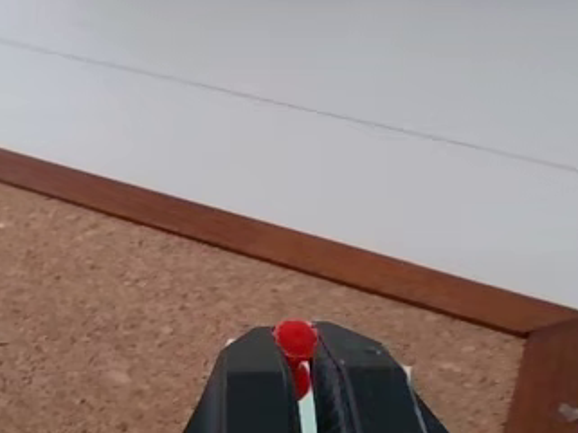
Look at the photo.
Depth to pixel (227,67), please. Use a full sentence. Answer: Relative to the camera, pixel (227,67) sits at a depth of 37.4 cm.
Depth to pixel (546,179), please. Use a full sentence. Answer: Relative to the camera, pixel (546,179) sits at a depth of 29.4 cm.
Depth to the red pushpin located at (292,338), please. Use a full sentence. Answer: Relative to the camera, the red pushpin located at (292,338) sits at a depth of 9.4 cm.
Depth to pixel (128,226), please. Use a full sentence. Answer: Relative to the camera, pixel (128,226) sits at a depth of 23.6 cm.
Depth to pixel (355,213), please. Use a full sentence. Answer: Relative to the camera, pixel (355,213) sits at a depth of 26.7 cm.
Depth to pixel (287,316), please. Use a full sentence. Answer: Relative to the camera, pixel (287,316) sits at a depth of 20.3 cm.
